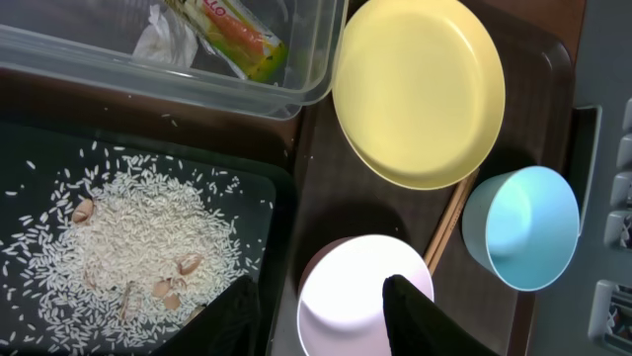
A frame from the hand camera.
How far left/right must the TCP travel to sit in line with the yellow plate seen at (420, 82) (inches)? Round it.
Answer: Right by 4 inches
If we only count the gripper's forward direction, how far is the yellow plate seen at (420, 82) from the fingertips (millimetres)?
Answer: 253 millimetres
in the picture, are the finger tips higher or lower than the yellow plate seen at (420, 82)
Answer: Lower
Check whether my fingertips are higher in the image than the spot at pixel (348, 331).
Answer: Yes
